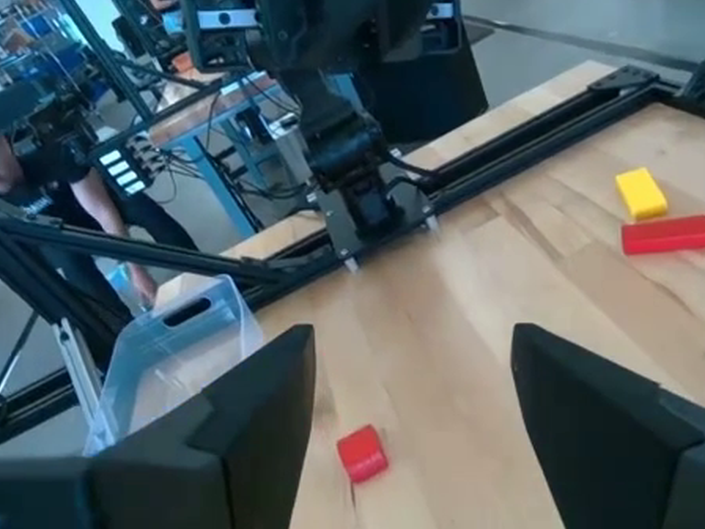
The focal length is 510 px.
Which side should the yellow block seen at [644, 197] be moved toward, right or left in this photo, to come in line with the gripper?
a. right
b. left
b. left
Toward the red block seen at [693, 232], how far does the yellow block seen at [644, 197] need to go in each camera direction: left/right, up/down, forward/back?
a. right by 1 cm, up by 3 cm, back by 5 cm
b. right by 1 cm, down by 3 cm, back by 5 cm
b. right by 1 cm, down by 3 cm, back by 5 cm
